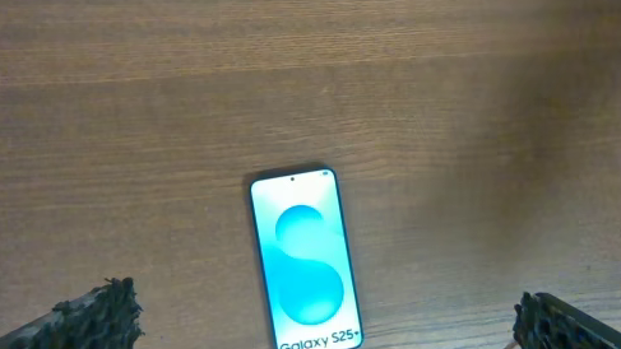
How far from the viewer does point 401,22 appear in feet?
1.25

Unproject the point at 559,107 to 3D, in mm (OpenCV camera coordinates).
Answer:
(247, -66, 394)

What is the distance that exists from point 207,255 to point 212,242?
11 millimetres

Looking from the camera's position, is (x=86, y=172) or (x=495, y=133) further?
(x=495, y=133)

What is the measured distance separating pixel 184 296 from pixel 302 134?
0.17 m

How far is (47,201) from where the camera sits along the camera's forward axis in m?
0.35

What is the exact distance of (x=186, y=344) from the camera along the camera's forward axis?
1.155ft

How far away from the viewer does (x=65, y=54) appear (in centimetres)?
35.1

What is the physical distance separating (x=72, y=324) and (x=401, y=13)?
0.37 metres

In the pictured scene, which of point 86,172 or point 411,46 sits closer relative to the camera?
point 86,172

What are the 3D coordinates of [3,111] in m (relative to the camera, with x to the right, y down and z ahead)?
(-0.247, -0.051, 0.345)

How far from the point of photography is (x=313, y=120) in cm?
36.9

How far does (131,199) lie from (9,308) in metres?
0.12

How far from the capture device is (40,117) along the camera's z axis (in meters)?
0.35

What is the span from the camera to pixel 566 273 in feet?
1.27

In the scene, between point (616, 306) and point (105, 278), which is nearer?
point (105, 278)

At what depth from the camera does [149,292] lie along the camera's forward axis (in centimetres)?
35.1

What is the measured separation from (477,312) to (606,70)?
27.8 centimetres

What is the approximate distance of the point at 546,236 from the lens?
38.7 cm

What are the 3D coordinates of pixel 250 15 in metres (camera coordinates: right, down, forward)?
(-0.053, -0.141, 0.367)

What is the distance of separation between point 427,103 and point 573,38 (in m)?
0.17
